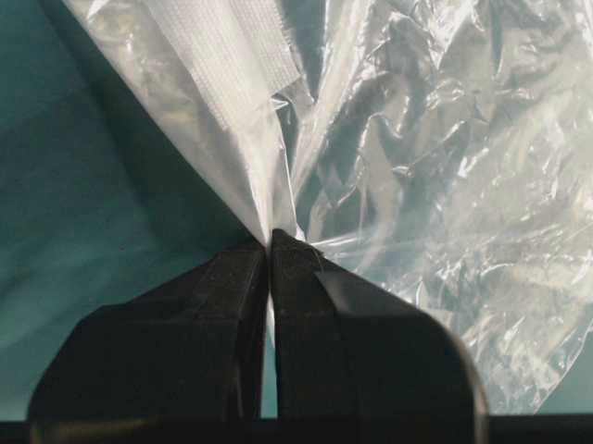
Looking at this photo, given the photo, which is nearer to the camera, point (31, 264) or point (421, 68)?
point (31, 264)

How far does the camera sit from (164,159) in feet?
0.523

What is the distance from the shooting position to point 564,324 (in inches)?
9.51

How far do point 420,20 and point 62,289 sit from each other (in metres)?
0.135

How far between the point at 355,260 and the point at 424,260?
2.6 cm

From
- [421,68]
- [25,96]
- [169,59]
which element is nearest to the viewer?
[25,96]

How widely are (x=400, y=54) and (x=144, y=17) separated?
0.081 m

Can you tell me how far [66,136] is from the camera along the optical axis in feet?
0.456

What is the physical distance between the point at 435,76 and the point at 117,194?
4.36 inches

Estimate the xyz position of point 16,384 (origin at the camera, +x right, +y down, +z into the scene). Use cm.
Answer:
(-6.4, 3.9, 13.9)

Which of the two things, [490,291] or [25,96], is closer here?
[25,96]

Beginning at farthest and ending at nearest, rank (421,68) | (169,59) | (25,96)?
(421,68)
(169,59)
(25,96)

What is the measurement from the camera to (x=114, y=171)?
0.478 feet

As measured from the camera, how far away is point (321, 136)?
0.594 feet

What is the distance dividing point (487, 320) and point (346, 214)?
7.6cm

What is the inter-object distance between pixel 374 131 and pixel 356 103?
1.1 cm

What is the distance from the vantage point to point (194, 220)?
16.0 cm

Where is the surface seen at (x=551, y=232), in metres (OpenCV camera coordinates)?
(0.104, 0.006, 0.229)

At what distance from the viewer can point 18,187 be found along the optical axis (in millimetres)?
135

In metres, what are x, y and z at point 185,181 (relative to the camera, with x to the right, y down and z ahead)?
(-0.028, -0.010, 0.164)

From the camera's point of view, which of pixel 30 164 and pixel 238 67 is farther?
pixel 238 67

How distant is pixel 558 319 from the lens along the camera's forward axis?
9.42 inches

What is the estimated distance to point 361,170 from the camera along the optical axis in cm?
18.8
